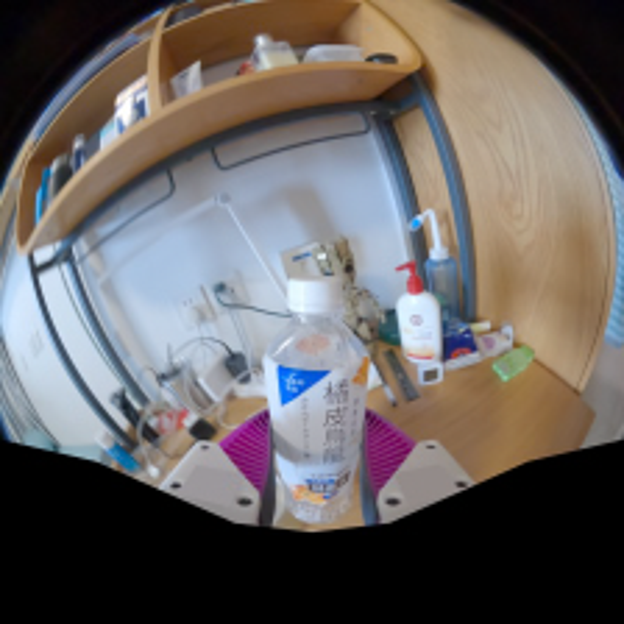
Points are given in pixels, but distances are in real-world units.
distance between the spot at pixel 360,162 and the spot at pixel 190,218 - 15.9 inches
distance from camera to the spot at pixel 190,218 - 17.6 inches
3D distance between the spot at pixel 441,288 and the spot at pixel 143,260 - 25.5 inches
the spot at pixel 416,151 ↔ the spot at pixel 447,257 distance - 9.6 inches
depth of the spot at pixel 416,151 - 15.9 inches
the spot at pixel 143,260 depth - 17.6 inches
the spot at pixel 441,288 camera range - 17.3 inches
